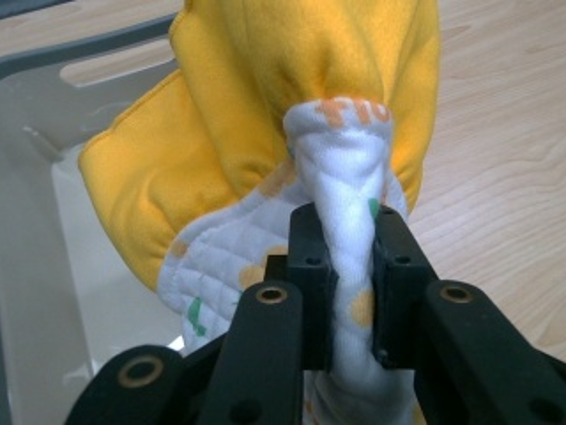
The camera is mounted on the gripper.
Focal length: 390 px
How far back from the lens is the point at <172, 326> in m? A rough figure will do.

Approx. 0.27 m

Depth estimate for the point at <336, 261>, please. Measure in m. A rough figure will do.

Approx. 0.08 m

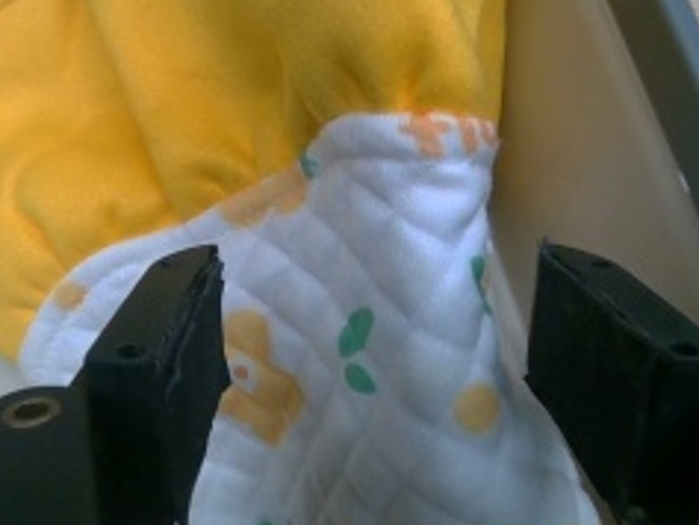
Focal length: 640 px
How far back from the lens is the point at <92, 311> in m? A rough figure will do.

Approx. 0.14 m

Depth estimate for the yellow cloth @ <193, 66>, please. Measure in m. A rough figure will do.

Approx. 0.13 m

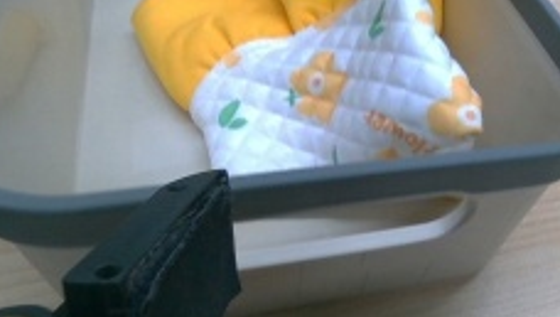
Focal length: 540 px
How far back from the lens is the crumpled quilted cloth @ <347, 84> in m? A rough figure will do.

Approx. 0.21 m

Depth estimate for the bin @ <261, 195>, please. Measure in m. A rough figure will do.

Approx. 0.13 m

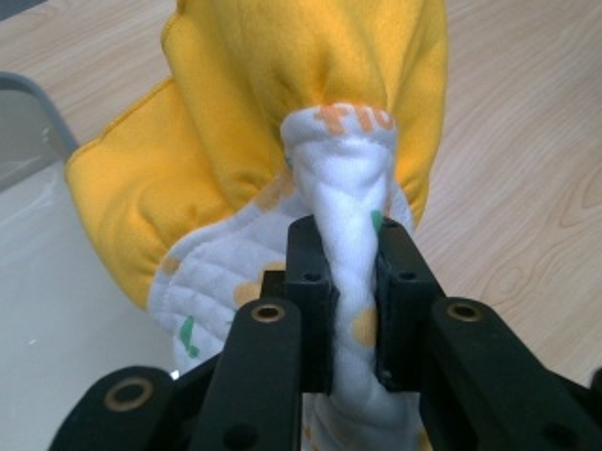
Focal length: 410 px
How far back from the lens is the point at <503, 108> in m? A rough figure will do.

Approx. 0.36 m

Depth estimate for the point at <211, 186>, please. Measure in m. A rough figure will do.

Approx. 0.13 m

